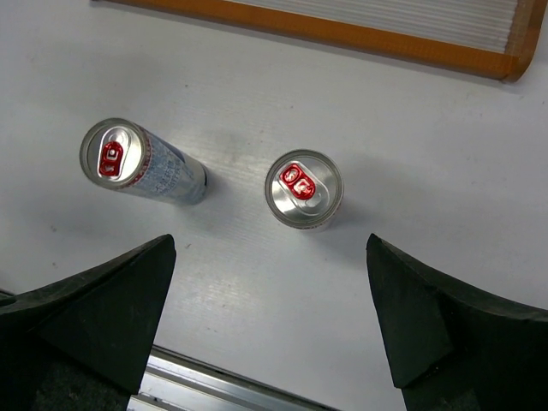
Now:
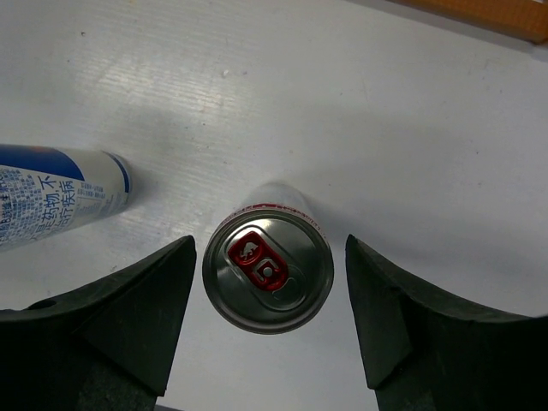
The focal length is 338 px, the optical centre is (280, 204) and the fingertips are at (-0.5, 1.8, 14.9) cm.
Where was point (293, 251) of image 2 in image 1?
[320, 177]
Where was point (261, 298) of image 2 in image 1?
[298, 203]
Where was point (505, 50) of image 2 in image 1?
[480, 86]
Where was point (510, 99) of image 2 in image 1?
[489, 120]
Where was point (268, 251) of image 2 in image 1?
[304, 175]
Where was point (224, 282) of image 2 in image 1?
[276, 197]
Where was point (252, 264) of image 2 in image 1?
[293, 182]
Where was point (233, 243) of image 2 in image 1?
[282, 171]
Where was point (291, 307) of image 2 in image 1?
[317, 211]
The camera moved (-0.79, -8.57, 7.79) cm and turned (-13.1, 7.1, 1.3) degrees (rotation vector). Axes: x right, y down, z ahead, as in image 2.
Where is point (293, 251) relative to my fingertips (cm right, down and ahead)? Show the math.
In image 1: (320, 177)
Lens distortion: small
With the camera's turn undone = (320, 177) rotated by (13.1, -7.1, -1.3) degrees = (277, 96)
Shift in y = 96 - 251 = -155 px
Pixels from centre = 96 - 204 = -108 px
Depth = (focal length * move down - pixels from centre * move ahead) / shift = (338 * (-8.57) - (-108) * 7.79) / (-155) = (-2896.66 - (-841.32)) / (-155) = -2055.34 / (-155) = 13.3 cm
Right of the camera = (x - centre x) * depth / focal length = (293 - 280) * 13.3 / 338 = 0.5 cm
Down from the camera = (y - centre y) * depth / focal length = (251 - 204) * 13.3 / 338 = 1.8 cm
From the fingertips = (right, down, depth) - fingertips = (0.5, 1.8, 13.3) - (-0.5, 1.8, 14.9) = (1.0, 0.0, -1.6) cm
Would the fingertips close on that exact spot? maybe
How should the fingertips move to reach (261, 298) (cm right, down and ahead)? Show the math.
In image 1: (298, 203)
Lens distortion: small
With the camera's turn undone = (298, 203) rotated by (13.1, -7.1, -1.3) degrees = (255, 124)
Shift in y = 124 - 298 = -174 px
Pixels from centre = 124 - 204 = -80 px
Depth = (focal length * move down - pixels from centre * move ahead) / shift = (338 * (-8.57) - (-80) * 7.79) / (-174) = (-2896.66 - (-623.2)) / (-174) = -2273.46 / (-174) = 13.1 cm
Right of the camera = (x - centre x) * depth / focal length = (261 - 280) * 13.1 / 338 = -0.7 cm
Down from the camera = (y - centre y) * depth / focal length = (298 - 204) * 13.1 / 338 = 3.6 cm
From the fingertips = (right, down, depth) - fingertips = (-0.7, 3.6, 13.1) - (-0.5, 1.8, 14.9) = (-0.2, 1.8, -1.8) cm
Would the fingertips close on that exact spot? maybe
